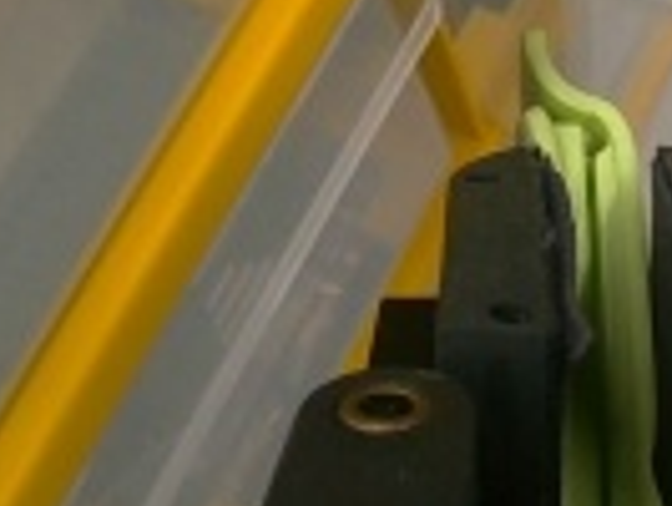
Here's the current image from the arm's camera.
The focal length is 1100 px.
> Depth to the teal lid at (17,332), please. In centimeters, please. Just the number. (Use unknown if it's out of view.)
unknown
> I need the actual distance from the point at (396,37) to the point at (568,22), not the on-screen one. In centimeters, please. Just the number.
2.8
